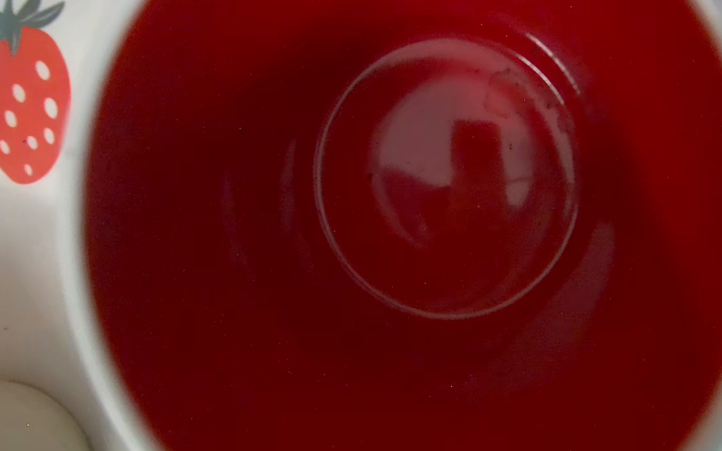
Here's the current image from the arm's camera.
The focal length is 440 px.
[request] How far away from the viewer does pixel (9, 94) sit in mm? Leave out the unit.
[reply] 173
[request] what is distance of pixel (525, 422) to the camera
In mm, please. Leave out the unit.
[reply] 79
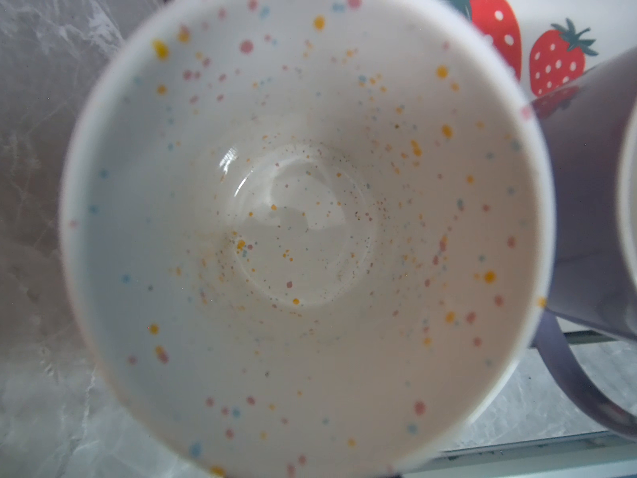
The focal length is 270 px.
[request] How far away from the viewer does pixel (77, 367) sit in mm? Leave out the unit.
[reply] 141
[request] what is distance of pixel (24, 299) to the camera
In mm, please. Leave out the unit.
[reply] 137
